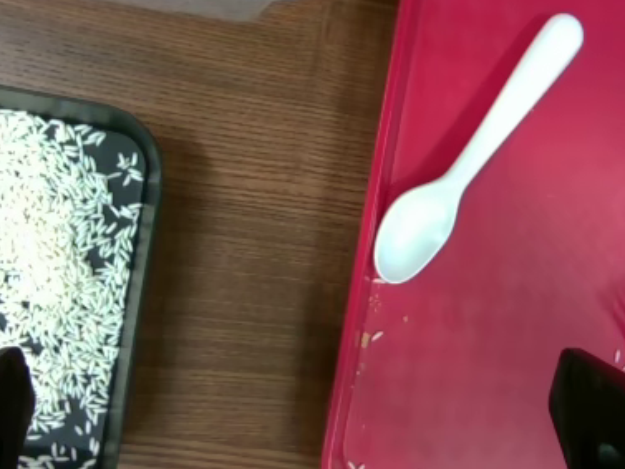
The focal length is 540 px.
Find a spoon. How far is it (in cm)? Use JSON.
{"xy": [421, 214], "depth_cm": 26.0}
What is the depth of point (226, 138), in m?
0.249
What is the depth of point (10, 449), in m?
0.089
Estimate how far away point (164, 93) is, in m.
0.242
